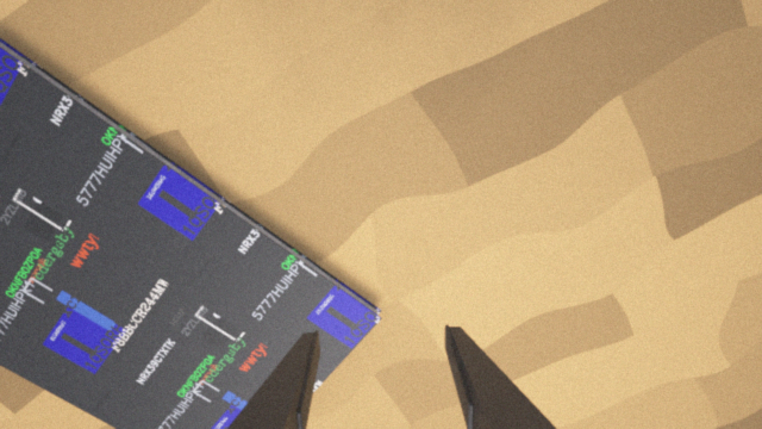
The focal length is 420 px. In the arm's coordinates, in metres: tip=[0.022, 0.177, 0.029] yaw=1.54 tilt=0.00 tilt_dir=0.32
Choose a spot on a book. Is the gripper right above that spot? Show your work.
Book: pixel (142, 272)
Spot straight below the gripper: (378, 241)
Offset right in the image ≈ -0.134 m
Offset up in the image ≈ -0.009 m
Image right, in the arm's axes = (cos(yaw), sin(yaw)) = (cos(1.54), sin(1.54)) = (0.031, 1.000)
Image up, in the arm's axes = (-sin(yaw), cos(yaw)) = (-1.000, 0.031)
Move = offset right × image right + offset up × image up = -0.134 × (0.031, 1.000) + (-0.009) × (-1.000, 0.031) = (0.005, -0.134) m
New position = tip + move = (0.022, 0.177) + (0.005, -0.134) = (0.027, 0.043) m
Distance to move = √(0.005² + (-0.134)²) = 0.134 m
Lined up (within 0.02 m)? 0.134 ≥ 0.02, so no
